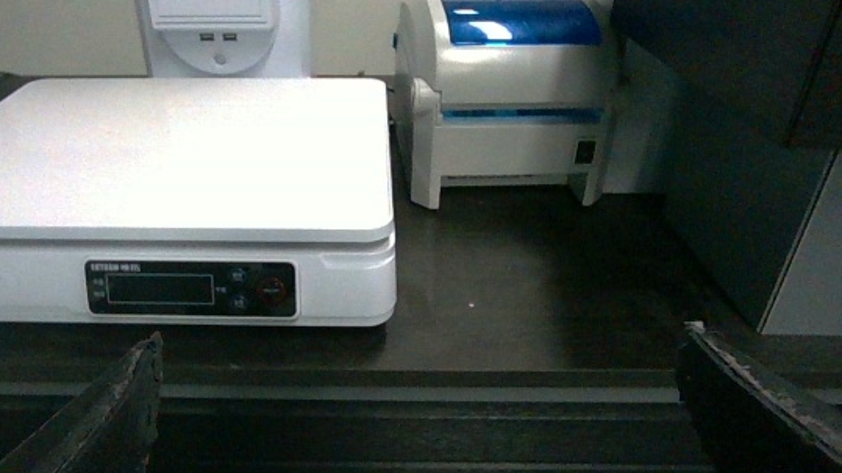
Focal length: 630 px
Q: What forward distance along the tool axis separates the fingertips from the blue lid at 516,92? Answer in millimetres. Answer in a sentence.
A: Looking down the gripper's axis, the fingertips are behind the blue lid at 516,92 by 420 mm.
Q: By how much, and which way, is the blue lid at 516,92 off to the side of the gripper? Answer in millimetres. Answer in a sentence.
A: The lateral move that lines the hand up with the blue lid at 516,92 is 118 mm right.
